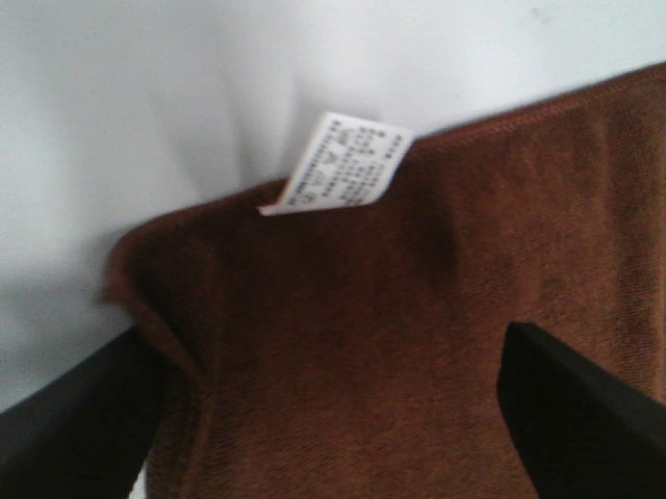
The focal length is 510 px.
From the hand camera's perspective, the tag is offset from the gripper centerline by 48 mm up.
For the fingers to line up with the tag, the hand should shift 5 mm right.
From the fingertips, the distance to the brown plush towel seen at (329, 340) comes to 13 mm.
Measured along the approach axis, the fingertips are short of the tag by 6 mm.
